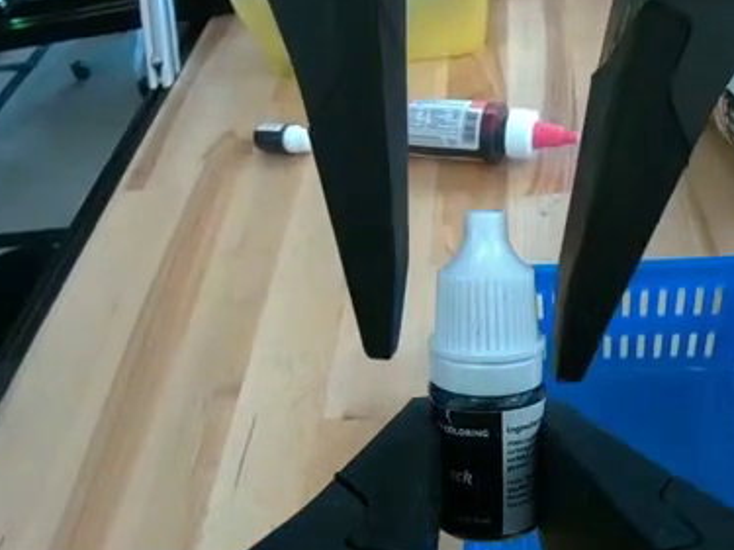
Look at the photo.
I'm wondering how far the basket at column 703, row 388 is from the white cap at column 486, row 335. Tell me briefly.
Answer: I get 8.4 inches.
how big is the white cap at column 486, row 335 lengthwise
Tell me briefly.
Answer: About 1.0 inches.
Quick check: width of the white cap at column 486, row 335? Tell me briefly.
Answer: It's about 0.5 inches across.
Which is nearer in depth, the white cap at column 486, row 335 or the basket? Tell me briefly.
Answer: The nearer one is the white cap.
